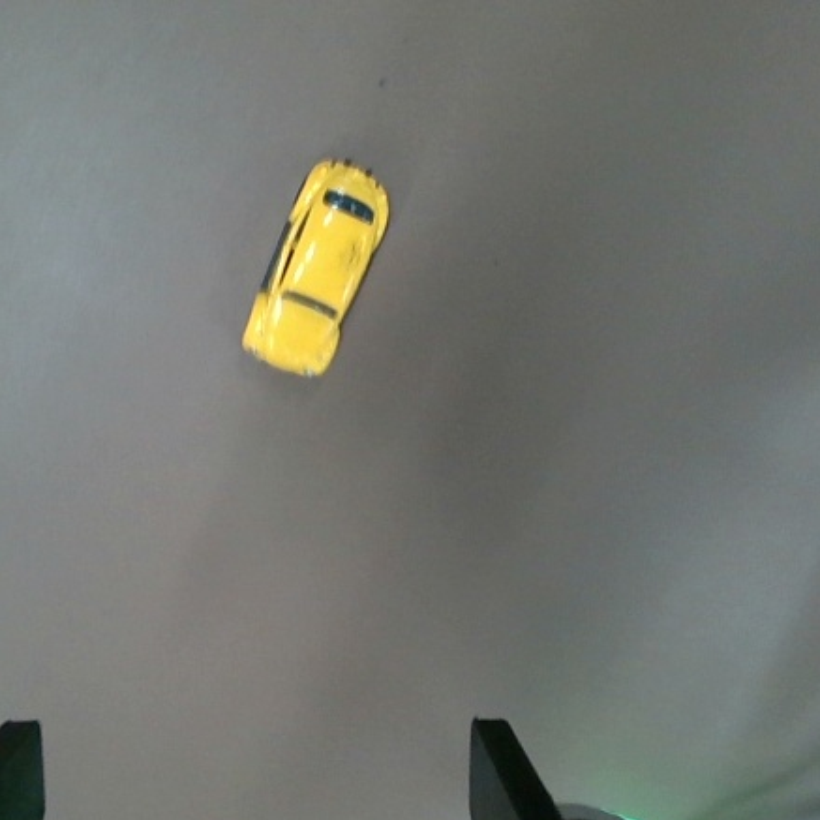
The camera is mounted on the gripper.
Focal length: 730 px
- Work out how long the car is.
(A) 0.05 m
(B) 0.10 m
- (B)
- Can I get the width of the car?
(A) 0.02 m
(B) 0.04 m
- (B)
